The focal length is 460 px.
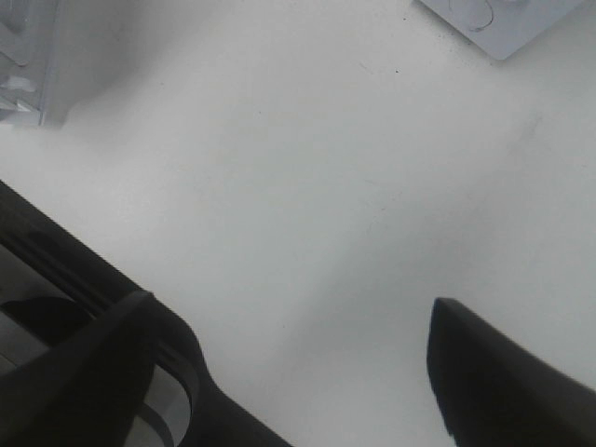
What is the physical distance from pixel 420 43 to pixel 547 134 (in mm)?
127

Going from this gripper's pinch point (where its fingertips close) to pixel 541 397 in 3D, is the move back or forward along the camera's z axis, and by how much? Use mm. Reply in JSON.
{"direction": "back", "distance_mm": 43}

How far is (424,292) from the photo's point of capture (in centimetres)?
36.3

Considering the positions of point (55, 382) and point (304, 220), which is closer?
point (55, 382)

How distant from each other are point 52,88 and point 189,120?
0.336 feet

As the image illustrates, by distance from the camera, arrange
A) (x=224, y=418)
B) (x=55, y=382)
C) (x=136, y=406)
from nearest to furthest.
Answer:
(x=55, y=382)
(x=136, y=406)
(x=224, y=418)

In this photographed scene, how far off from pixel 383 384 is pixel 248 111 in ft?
0.763

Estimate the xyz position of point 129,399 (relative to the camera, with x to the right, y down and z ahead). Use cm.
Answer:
(-3.6, 4.2, 10.1)

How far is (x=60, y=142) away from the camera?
1.146ft

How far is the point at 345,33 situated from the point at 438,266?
19.9 cm

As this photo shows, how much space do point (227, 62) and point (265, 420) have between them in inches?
10.70

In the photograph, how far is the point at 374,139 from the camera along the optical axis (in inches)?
14.56

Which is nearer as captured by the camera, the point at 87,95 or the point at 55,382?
the point at 55,382

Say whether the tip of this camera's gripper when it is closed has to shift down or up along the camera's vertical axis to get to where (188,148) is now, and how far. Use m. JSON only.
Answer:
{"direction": "up", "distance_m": 0.076}

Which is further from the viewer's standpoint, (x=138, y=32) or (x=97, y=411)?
(x=138, y=32)

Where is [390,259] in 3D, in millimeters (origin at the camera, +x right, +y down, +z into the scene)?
(71, 41, 363)

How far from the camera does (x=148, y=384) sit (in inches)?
4.46

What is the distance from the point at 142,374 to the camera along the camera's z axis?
0.108 m

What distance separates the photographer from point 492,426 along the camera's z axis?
0.093 metres

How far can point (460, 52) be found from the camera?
1.255 ft

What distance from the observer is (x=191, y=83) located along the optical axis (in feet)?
1.182

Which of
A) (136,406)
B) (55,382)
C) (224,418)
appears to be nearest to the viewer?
(55,382)

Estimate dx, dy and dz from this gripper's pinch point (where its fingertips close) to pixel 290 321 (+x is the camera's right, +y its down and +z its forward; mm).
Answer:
(-7, 56, 232)

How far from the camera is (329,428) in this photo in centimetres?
34.7

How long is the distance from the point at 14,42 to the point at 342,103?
23.0 centimetres

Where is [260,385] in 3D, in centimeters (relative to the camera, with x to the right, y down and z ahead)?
(-2.9, 13.2, 34.7)

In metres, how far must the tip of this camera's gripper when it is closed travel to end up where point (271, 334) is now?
0.240
